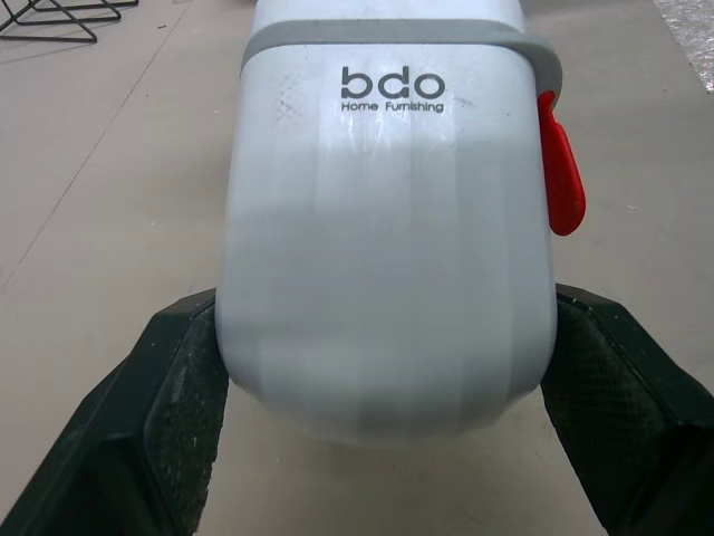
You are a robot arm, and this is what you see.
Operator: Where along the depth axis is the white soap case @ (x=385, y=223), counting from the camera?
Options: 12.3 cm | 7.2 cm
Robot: 7.2 cm
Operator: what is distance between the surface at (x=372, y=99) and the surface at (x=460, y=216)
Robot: 2.7 cm
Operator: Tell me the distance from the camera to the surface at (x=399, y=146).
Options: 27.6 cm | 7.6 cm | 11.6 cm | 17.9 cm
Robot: 7.6 cm
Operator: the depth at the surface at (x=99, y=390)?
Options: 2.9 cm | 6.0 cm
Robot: 6.0 cm
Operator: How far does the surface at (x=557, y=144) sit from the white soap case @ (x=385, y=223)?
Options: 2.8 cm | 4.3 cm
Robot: 4.3 cm
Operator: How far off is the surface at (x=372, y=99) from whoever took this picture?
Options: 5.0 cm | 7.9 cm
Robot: 7.9 cm
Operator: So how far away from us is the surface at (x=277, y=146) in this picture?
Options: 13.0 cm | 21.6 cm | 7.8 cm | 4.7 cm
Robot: 7.8 cm
